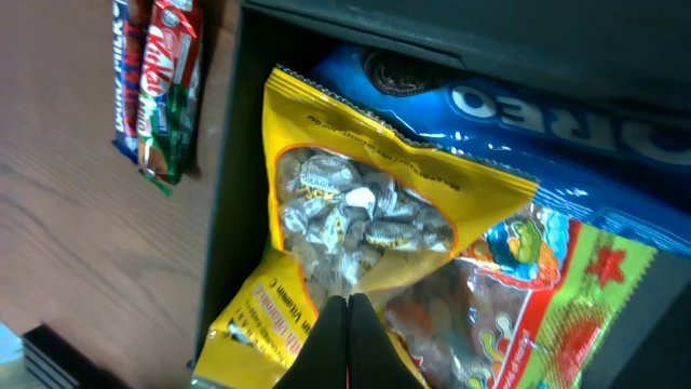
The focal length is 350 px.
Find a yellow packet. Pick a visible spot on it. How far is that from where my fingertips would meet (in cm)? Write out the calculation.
Where the fingertips would meet: pixel (341, 321), depth: about 9.5 cm
Yellow packet: pixel (382, 204), depth: about 14.2 cm
Forward = object depth - fingertip depth = 14.2 - 9.5 = 4.7 cm
Right of the fingertips: about 1.7 cm
Down from the fingertips: about -3.0 cm
Distance = sqrt(forward^2 + right^2 + down^2) = sqrt(4.7^2 + 1.7^2 + (-3.0)^2) = 5.8 cm
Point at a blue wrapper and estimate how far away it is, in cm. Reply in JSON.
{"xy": [608, 162], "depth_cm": 11.8}
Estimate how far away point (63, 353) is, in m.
0.410
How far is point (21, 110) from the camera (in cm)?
33.1
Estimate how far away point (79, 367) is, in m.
0.401
